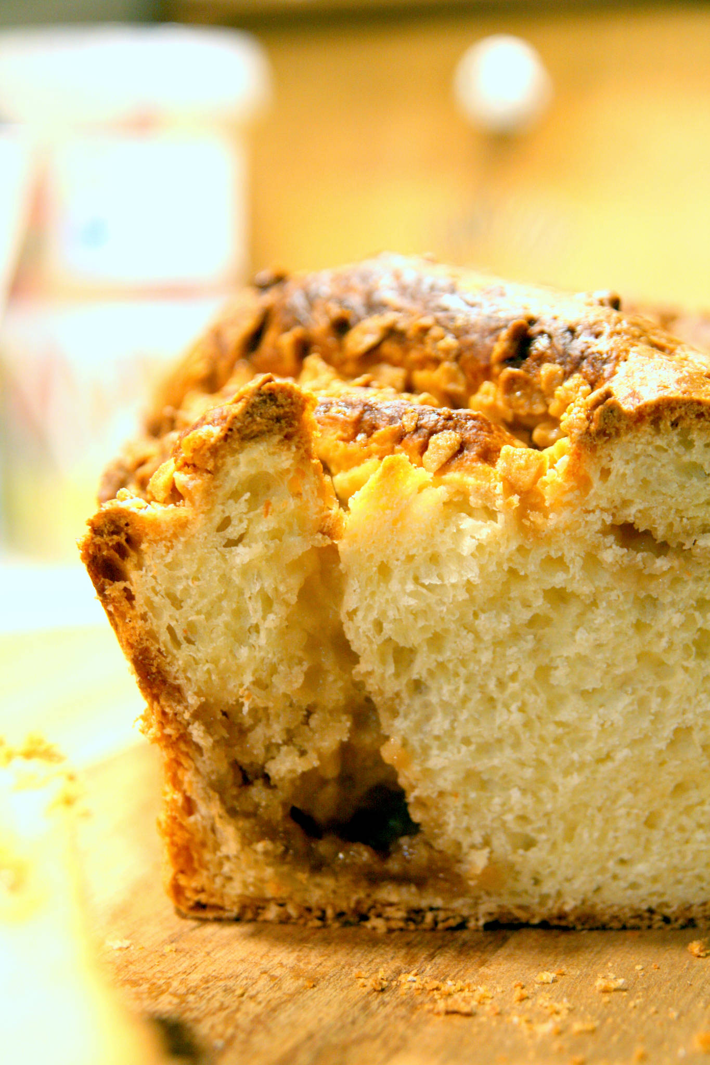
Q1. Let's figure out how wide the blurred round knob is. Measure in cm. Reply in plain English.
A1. 3.0 centimetres or so.

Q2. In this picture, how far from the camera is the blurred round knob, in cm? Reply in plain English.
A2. Around 48.1 centimetres.

